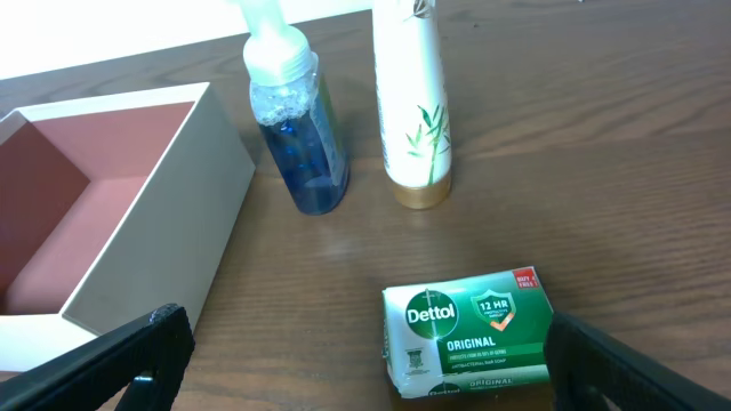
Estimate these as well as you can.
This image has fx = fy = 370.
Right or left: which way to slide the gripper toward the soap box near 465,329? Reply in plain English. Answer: The soap box near 465,329 lies to the gripper's right.
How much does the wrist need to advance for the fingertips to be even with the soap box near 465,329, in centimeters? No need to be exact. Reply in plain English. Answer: The forward distance from the fingertips along the gripper's axis to the soap box near 465,329 is 8 cm.
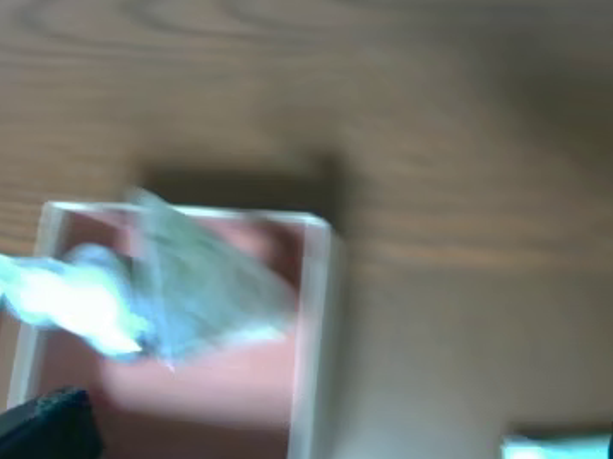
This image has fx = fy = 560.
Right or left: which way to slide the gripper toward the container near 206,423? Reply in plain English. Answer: The container near 206,423 lies to the gripper's left.
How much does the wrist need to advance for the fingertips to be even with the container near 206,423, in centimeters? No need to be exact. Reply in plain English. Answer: The forward distance from the fingertips along the gripper's axis to the container near 206,423 is 26 cm.
